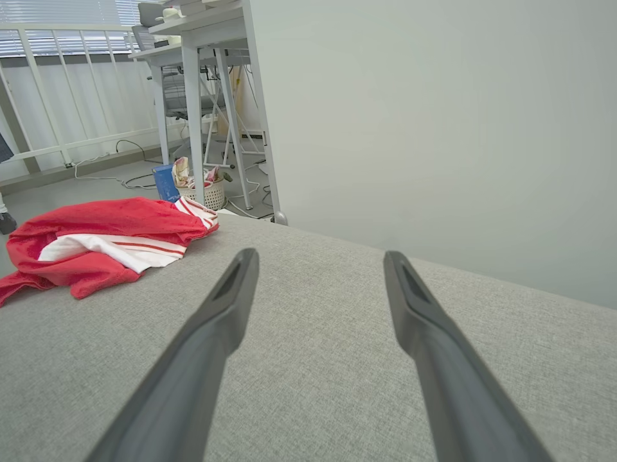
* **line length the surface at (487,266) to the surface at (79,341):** 0.57 m
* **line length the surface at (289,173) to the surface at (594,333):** 0.63 m
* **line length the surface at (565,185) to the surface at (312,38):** 0.48 m
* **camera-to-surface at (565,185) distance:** 0.42 m
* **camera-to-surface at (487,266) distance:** 0.53 m
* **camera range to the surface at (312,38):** 0.58 m
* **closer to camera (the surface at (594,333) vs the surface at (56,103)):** the surface at (594,333)
